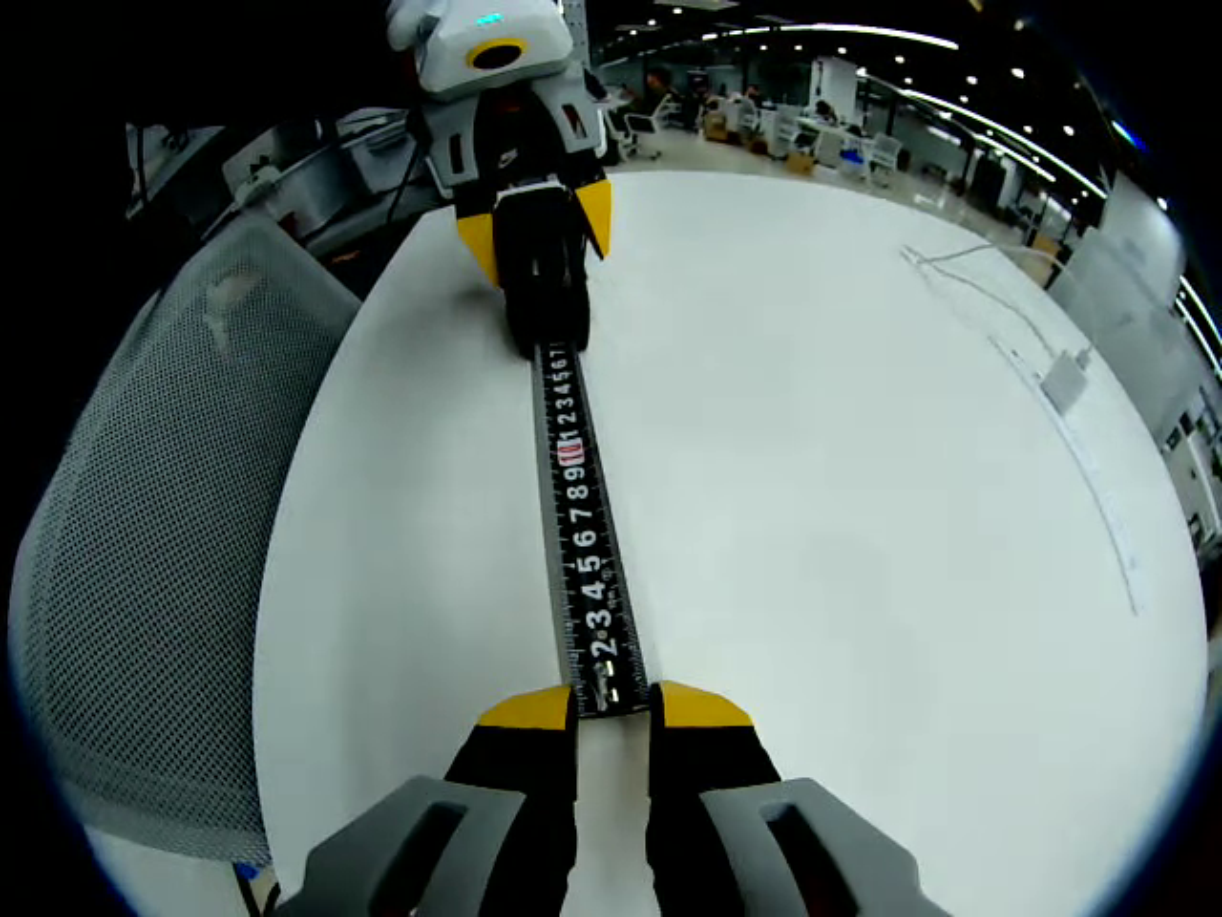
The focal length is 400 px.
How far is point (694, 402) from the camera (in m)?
0.185
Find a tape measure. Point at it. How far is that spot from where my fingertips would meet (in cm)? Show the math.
Where the fingertips would meet: at (628, 671), depth ≈ 12.5 cm
Tape measure: at (596, 629), depth ≈ 12.7 cm
Forward = object depth - fingertip depth = 12.7 - 12.5 = 0.2 cm
Right of the fingertips ≈ -1.0 cm
Down from the fingertips ≈ -1.5 cm
Distance = sqrt(forward^2 + right^2 + down^2) = sqrt(0.2^2 + (-1.0)^2 + (-1.5)^2) = 1.8 cm
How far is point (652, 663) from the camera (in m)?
0.127
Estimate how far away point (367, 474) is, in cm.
17.6
